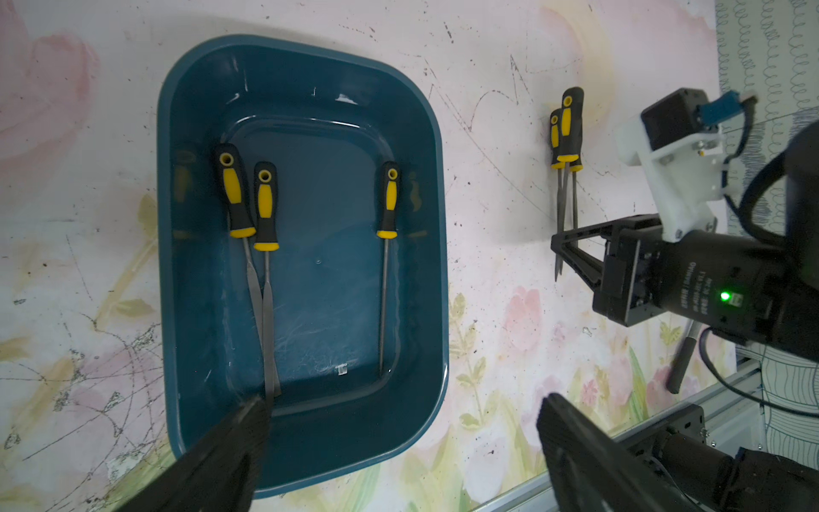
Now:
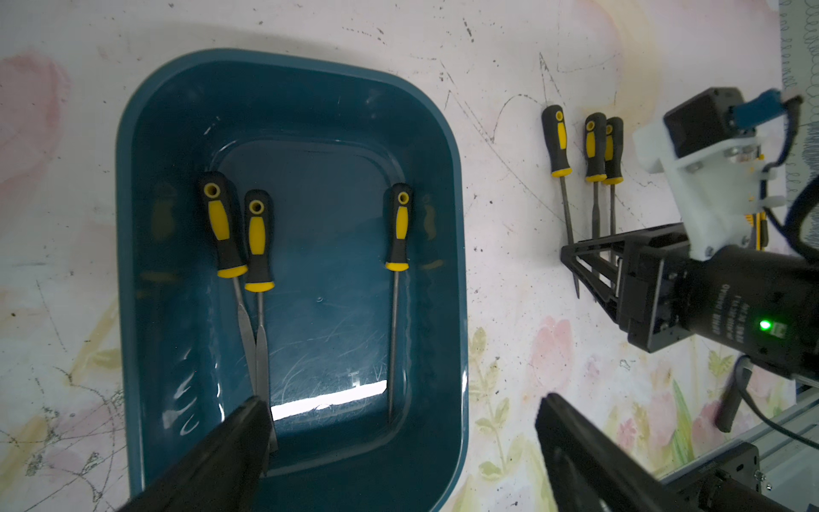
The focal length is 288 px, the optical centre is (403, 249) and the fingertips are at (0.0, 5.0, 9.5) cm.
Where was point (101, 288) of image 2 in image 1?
[124, 244]
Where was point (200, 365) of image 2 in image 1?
[214, 315]
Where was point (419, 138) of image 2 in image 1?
[406, 122]
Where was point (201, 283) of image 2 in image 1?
[213, 242]
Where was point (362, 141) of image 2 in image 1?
[356, 124]
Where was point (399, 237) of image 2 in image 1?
[388, 208]
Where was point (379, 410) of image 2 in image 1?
[370, 362]
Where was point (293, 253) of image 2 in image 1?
[295, 220]
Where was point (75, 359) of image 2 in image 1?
[100, 307]
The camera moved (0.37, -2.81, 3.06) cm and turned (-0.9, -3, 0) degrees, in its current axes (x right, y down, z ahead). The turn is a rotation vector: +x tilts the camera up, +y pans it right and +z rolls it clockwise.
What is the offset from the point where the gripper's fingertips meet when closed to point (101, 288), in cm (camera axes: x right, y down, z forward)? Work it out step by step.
In image 1: (124, 244)
Lens distortion: small
Corrected for the turn = (124, 244) rotated by (0.9, 3, 0) degrees = (152, 240)
Shift in x = 152 - 101 = 51 px
Pixels from centre = 152 - 403 = -251 px
Depth = (focal length * move right - pixels from centre * move ahead) / shift = (288 * 0.37 - (-251) * 3.06) / 51 = (106.56 - (-768.06)) / 51 = 874.62 / 51 = 17.1 cm
Right of the camera = (x - centre x) * depth / focal length = (101 - 403) * 17.1 / 288 = -17.9 cm
Down from the camera = (y - centre y) * depth / focal length = (288 - 249) * 17.1 / 288 = 2.3 cm
From the fingertips = (right, down, depth) - fingertips = (-17.9, 2.3, 17.1) - (0.0, 5.0, 9.5) = (-17.9, -2.7, 7.6) cm
If I closed now, would that point be between the fingertips? no
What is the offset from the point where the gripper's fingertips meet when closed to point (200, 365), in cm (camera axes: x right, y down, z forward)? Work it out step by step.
In image 1: (214, 315)
Lens distortion: small
Corrected for the turn = (214, 315) rotated by (0.9, 3, 0) degrees = (235, 308)
Shift in y = 308 - 365 = -57 px
Pixels from centre = 308 - 249 = 59 px
Depth = (focal length * move down - pixels from centre * move ahead) / shift = (288 * (-2.81) - 59 * 3.06) / (-57) = (-809.28 - 180.54) / (-57) = -989.82 / (-57) = 17.4 cm
Right of the camera ~ -12.3 cm
Down from the camera ~ 6.6 cm
From the fingertips = (right, down, depth) - fingertips = (-12.3, 6.6, 17.4) - (0.0, 5.0, 9.5) = (-12.3, 1.6, 7.9) cm
If I closed now, would that point be between the fingertips? no
